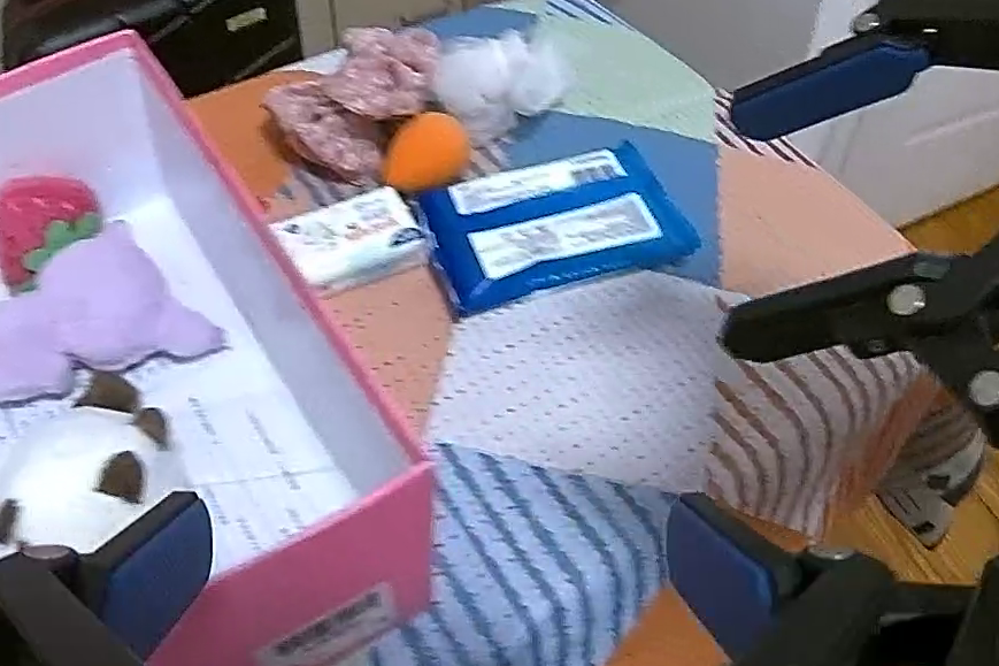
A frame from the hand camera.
[request] To pick up the orange sponge, how wide is it across? Round it.
[reply] 0.05 m.
[request] What depth would a depth sensor at the camera report for the purple plush @ <89, 321>? Round it.
[reply] 0.36 m.
[request] farther from camera: the pink box or the orange sponge?
[reply] The orange sponge.
[request] What's the distance from my viewpoint to the table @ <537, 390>? Round it.
[reply] 0.38 m.
[request] What's the camera depth reading for the strawberry? Round it.
[reply] 0.39 m.
[request] How far is the floral scrunchie from me, looking through this camera? Round it.
[reply] 0.45 m.
